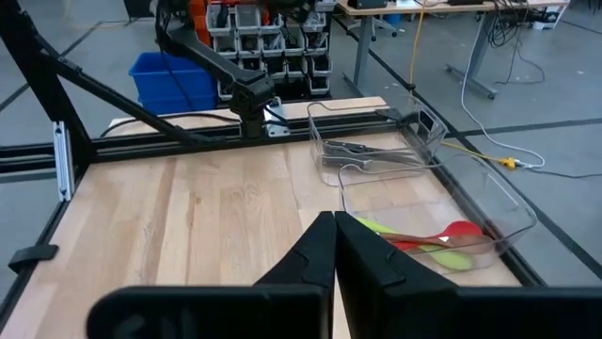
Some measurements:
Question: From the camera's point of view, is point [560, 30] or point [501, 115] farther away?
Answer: point [560, 30]

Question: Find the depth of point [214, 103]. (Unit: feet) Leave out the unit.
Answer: 7.3

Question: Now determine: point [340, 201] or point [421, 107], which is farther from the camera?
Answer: point [421, 107]

